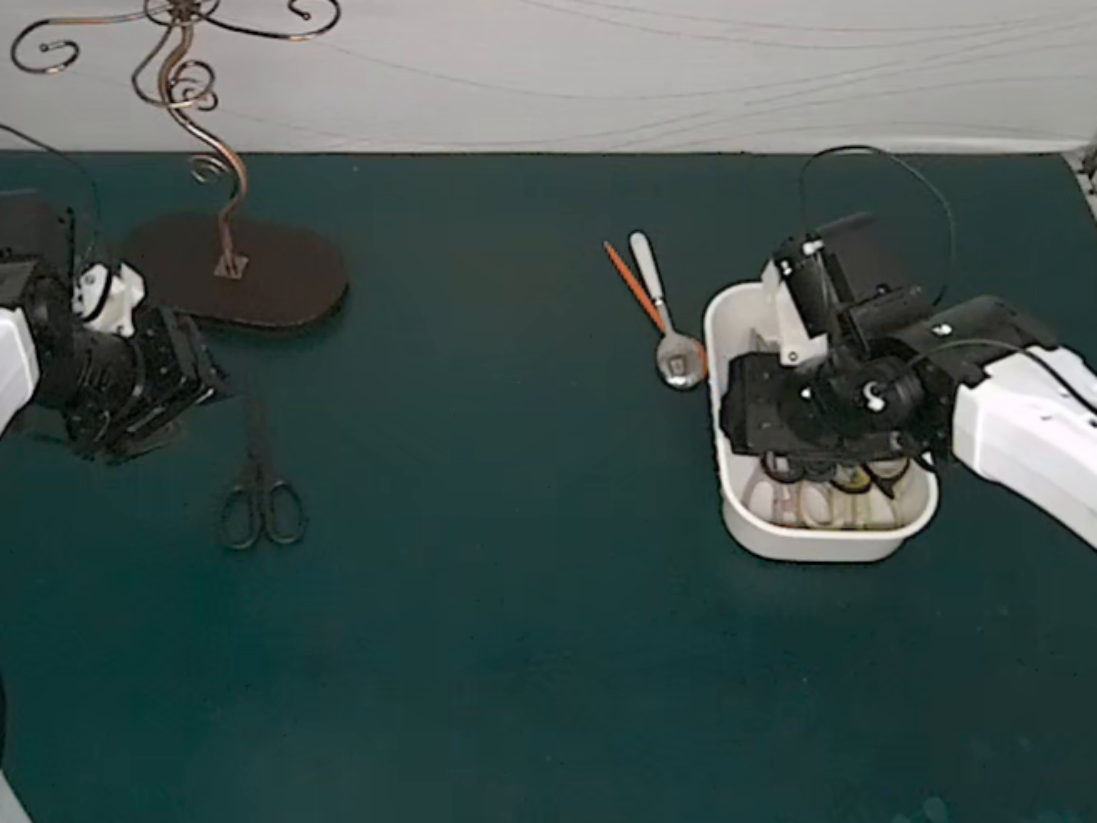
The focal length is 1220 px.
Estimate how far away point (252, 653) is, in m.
0.936
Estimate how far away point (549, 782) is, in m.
0.851
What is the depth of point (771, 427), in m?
0.795
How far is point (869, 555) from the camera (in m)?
0.961
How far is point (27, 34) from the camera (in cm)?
86.5
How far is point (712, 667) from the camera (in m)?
0.926
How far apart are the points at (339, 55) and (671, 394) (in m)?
0.456
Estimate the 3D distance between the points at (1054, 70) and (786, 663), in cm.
65.3
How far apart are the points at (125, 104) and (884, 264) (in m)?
0.499
